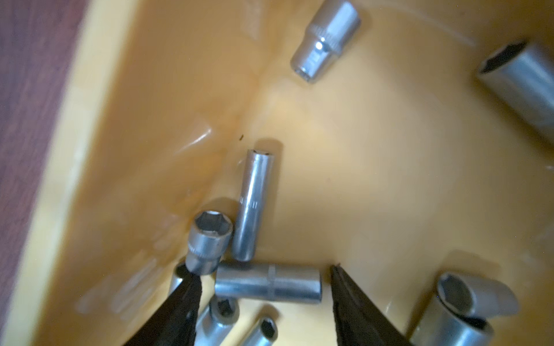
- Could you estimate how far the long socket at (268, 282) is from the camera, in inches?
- 3 in.
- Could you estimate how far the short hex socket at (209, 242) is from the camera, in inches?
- 3 in.
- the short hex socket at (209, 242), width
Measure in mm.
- 17 mm.
